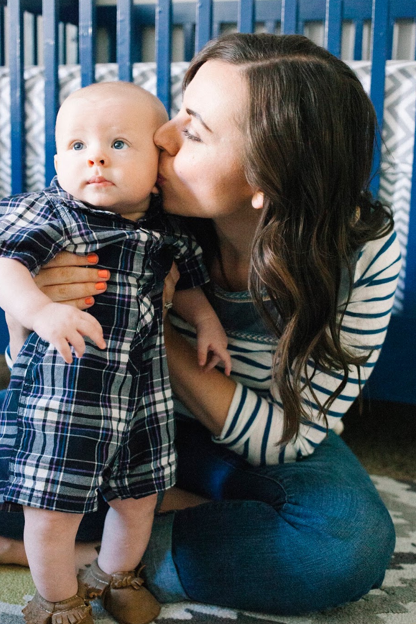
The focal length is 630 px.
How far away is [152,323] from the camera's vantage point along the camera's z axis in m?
0.80

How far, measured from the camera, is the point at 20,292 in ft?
2.22

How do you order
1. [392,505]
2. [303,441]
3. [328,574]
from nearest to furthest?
[328,574] < [303,441] < [392,505]

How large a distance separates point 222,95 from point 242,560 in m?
0.59

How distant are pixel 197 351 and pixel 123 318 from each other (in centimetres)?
21

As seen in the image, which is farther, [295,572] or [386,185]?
[386,185]

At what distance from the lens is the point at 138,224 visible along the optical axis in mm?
804

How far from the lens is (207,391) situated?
0.92 m

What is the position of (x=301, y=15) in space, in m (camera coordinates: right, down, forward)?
(0.34, -1.07, 2.27)

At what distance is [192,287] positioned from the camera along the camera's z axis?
92 centimetres

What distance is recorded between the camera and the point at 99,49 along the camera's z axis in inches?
100

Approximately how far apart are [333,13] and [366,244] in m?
0.48

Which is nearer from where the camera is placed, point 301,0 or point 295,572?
point 295,572

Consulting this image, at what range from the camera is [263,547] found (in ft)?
2.67

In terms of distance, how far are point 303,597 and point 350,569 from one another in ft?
0.22

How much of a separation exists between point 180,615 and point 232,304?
434mm

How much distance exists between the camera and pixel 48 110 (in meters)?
1.29

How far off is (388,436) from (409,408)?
0.22 meters

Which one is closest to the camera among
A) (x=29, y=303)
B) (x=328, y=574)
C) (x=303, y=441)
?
(x=29, y=303)

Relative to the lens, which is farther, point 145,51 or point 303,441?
point 145,51

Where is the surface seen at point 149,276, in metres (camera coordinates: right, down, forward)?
(-0.07, -0.04, 0.79)

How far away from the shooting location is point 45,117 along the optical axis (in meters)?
1.29

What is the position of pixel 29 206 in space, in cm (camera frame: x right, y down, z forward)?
(-21, -13, 75)
